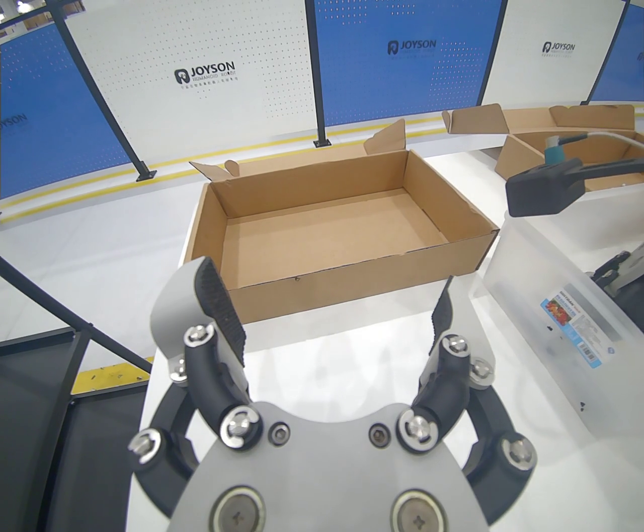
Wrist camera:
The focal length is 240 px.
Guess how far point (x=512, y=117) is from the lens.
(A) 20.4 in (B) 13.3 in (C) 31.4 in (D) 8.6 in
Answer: (A)
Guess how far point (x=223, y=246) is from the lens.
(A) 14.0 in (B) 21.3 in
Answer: (A)
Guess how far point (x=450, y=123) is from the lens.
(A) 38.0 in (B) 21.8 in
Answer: (B)
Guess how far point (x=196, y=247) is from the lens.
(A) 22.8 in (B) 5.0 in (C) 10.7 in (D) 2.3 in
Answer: (C)
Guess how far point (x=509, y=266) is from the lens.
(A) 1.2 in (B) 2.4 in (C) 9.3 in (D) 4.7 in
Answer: (C)
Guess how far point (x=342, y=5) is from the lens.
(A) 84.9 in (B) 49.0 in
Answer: (B)
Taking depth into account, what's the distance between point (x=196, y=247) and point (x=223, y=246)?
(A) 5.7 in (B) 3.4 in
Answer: (B)
